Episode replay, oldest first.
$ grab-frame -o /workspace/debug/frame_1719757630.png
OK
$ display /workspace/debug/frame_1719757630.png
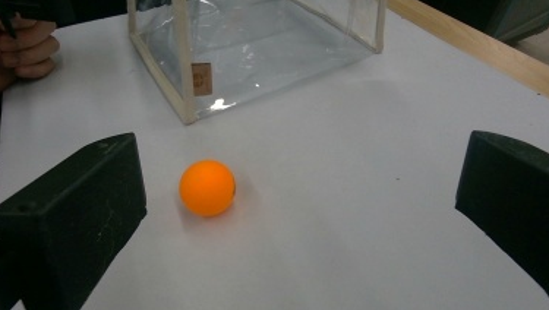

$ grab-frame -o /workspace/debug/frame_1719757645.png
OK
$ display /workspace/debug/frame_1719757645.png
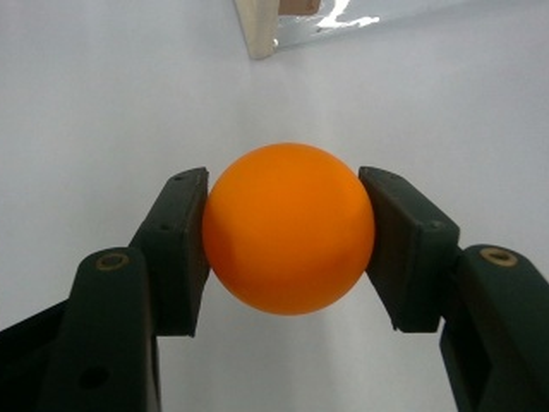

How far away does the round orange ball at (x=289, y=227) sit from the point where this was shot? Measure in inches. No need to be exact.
About 3 inches
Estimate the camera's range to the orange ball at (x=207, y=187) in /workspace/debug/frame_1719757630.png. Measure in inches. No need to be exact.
About 8 inches
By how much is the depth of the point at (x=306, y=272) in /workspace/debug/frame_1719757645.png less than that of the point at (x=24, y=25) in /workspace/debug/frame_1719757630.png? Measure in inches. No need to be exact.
9 inches
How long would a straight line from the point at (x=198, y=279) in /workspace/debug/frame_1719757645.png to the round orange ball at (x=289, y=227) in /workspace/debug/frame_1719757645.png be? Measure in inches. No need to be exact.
About 1 inch
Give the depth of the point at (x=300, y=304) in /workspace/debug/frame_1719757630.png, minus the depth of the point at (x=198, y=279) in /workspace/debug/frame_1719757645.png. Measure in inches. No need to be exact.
4 inches
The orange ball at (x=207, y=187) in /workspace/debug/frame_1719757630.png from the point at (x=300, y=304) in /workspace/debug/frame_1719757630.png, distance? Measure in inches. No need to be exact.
About 4 inches
